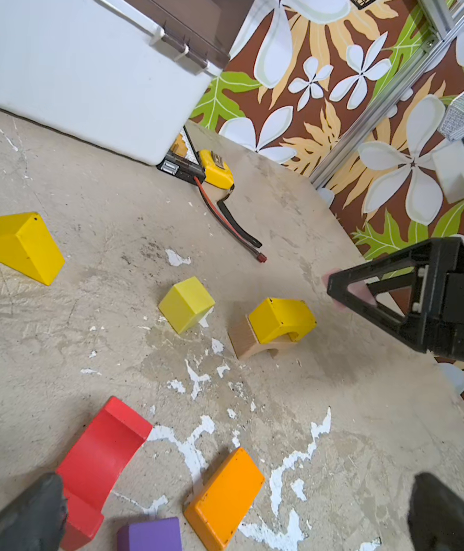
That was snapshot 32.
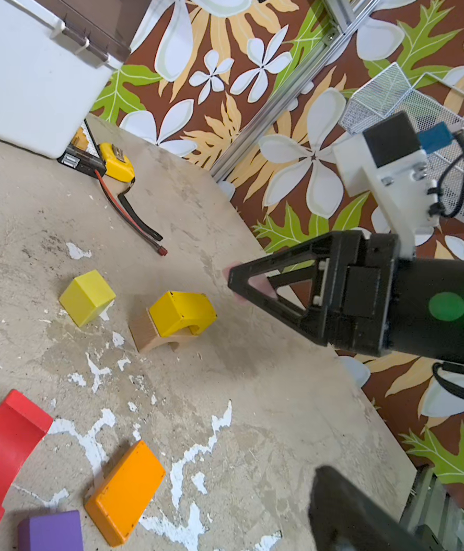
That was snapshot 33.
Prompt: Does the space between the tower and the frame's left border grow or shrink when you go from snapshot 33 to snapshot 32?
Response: grow

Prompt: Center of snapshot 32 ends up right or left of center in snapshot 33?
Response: left

